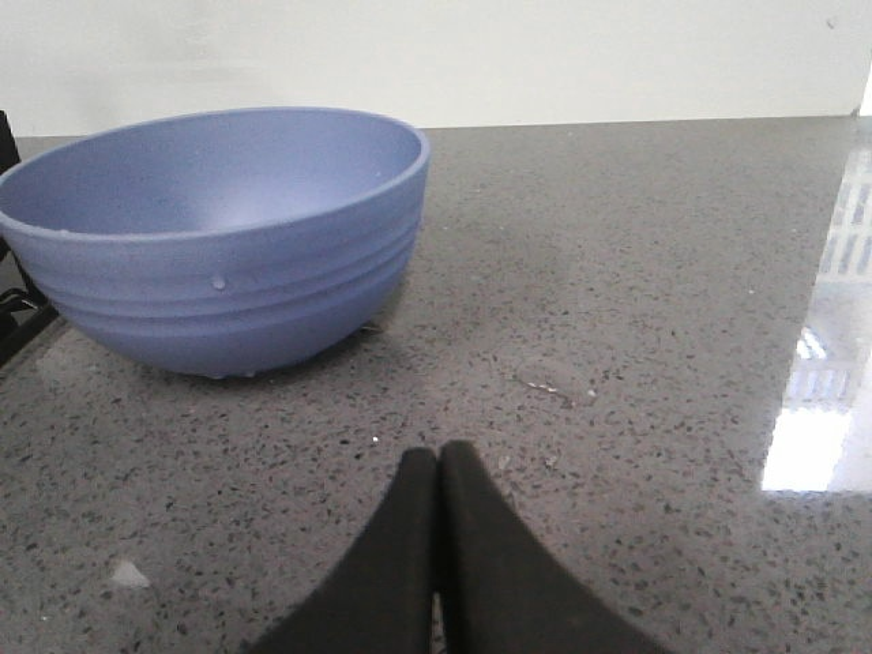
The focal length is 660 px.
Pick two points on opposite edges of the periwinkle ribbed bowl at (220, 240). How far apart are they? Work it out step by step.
Actual size ≈ 12.3 cm
Opposite edges: (21, 264), (418, 225)
Size in the image = √((418 - 21)² + (264 - 225)²) = 399 px
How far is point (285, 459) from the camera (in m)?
0.21
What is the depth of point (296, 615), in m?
0.07
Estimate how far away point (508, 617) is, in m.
0.07
